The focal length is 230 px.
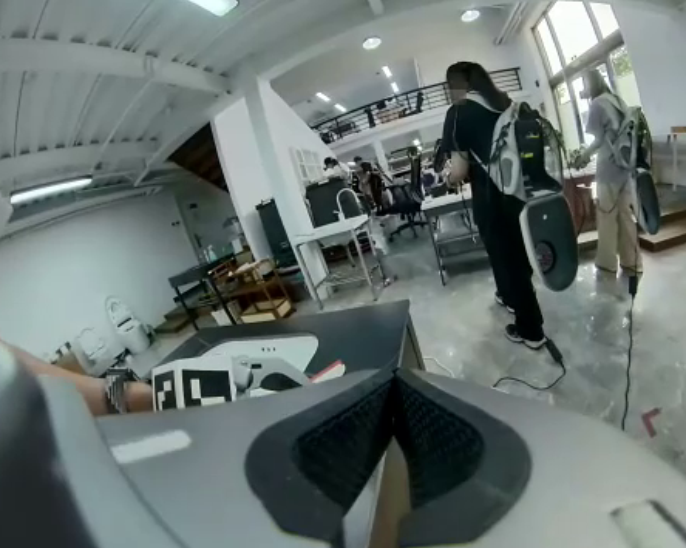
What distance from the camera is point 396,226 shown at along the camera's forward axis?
3.43 meters

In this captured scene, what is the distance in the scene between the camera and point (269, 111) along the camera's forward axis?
7.467ft

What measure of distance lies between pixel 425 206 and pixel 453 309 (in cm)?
94.2

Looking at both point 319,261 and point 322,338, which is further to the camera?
point 319,261

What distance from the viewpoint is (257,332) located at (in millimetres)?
734

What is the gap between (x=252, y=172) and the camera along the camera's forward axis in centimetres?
317.4

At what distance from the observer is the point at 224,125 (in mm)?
2808

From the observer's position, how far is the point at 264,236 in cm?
334.7

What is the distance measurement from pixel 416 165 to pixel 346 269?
61.03 inches

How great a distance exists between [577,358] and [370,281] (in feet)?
5.91

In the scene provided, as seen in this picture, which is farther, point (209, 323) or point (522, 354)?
point (209, 323)

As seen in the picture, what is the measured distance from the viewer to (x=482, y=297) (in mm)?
1666

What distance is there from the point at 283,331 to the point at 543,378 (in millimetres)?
1205

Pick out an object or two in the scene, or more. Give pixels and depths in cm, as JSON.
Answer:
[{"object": "table", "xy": [359, 329], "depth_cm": 54.6}]

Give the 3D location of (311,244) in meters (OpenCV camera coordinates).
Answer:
(-0.366, -0.332, 2.701)

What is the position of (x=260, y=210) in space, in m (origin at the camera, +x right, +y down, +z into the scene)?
(-1.129, -0.832, 3.111)

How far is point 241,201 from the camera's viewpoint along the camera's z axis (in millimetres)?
3095

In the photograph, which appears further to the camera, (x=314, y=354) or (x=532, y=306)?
(x=532, y=306)
